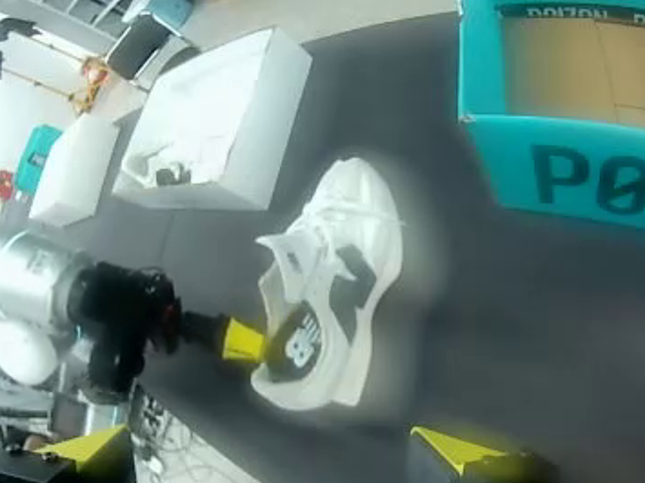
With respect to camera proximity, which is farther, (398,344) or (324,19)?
(324,19)

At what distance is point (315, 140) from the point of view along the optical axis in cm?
55.3

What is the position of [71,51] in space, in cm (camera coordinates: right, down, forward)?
(-283.2, -239.8, 344.4)

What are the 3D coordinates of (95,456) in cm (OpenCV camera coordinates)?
(-5.6, 5.3, 7.3)

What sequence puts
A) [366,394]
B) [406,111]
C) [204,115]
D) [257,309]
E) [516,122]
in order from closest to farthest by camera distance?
[516,122] → [366,394] → [406,111] → [257,309] → [204,115]

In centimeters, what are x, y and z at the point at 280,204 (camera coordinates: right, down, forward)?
(-6.0, -5.4, 55.5)

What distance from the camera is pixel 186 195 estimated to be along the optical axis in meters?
0.600

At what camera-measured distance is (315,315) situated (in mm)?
351

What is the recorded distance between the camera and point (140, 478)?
1664mm

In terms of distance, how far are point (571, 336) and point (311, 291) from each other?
0.255m

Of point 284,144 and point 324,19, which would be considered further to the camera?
point 324,19

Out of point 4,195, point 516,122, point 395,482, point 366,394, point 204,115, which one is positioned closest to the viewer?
point 516,122

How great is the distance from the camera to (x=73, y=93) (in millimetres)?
3595

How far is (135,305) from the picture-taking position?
0.307 meters

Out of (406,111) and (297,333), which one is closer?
(297,333)

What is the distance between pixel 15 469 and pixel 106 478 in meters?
0.028

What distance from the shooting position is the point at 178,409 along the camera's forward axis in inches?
22.00

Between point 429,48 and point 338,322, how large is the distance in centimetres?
40.3

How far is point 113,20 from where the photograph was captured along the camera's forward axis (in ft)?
11.899

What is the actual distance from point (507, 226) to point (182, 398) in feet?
1.768

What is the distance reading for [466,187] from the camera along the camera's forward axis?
405 millimetres

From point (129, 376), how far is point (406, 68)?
1.676 ft

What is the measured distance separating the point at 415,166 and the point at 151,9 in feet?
11.627
